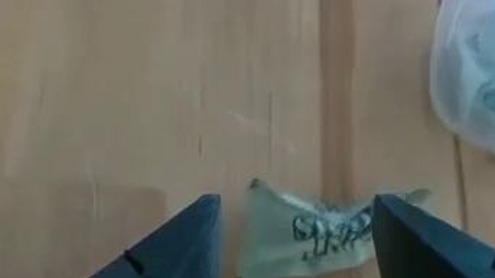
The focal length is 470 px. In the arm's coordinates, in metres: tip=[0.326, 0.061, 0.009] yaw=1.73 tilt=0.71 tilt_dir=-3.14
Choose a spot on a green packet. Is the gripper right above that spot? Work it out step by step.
Green packet: pixel (306, 236)
Where the gripper would land: (303, 226)
Offset right in the picture ≈ 0.001 m
Offset up in the picture ≈ -0.002 m
Picture right, in the arm's axes = (cos(yaw), sin(yaw)) = (cos(1.73), sin(1.73)) = (-0.159, 0.987)
Picture up, in the arm's axes = (-sin(yaw), cos(yaw)) = (-0.987, -0.159)
Move = offset right × picture right + offset up × picture up = 0.001 × (-0.159, 0.987) + (-0.002) × (-0.987, -0.159) = (0.002, 0.001) m
New position = tip + move = (0.326, 0.061) + (0.002, 0.001) = (0.328, 0.062) m
Length of the move = √(0.002² + 0.001²) = 0.002 m
Lined up (within 0.02 m)? 0.002 < 0.02, so yes
